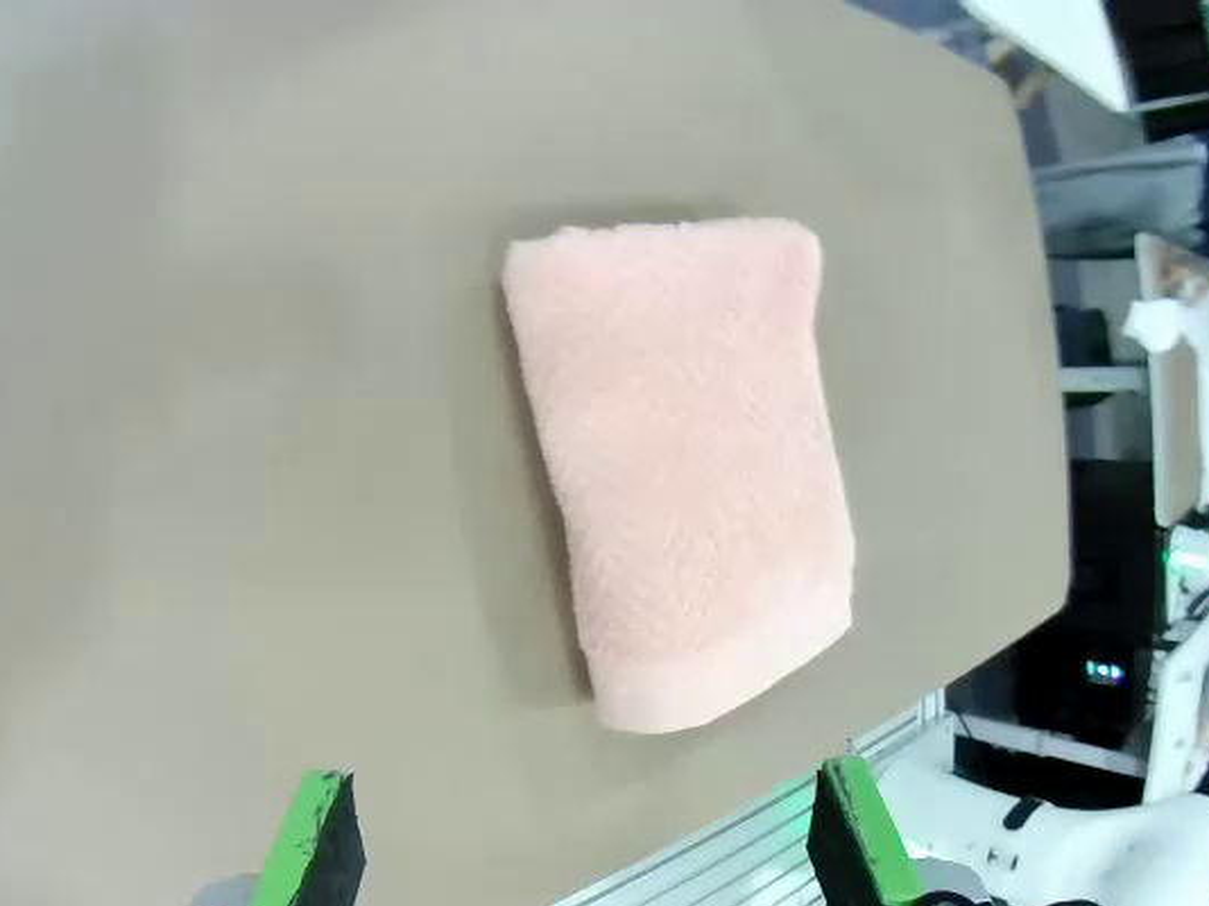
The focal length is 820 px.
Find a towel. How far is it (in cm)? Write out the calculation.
Location: (664, 338)
Edge pixels: (657, 226), (712, 718)
Apparent size = sqrt((712 - 657)^2 + (718 - 226)^2) = 495 px
Actual size: about 25.1 cm
Depth = focal length * actual size / apparent size = 820 * 25.1 / 495 = 41.6 cm
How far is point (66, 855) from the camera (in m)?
0.295
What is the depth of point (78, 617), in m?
0.299
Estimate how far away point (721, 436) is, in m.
0.412
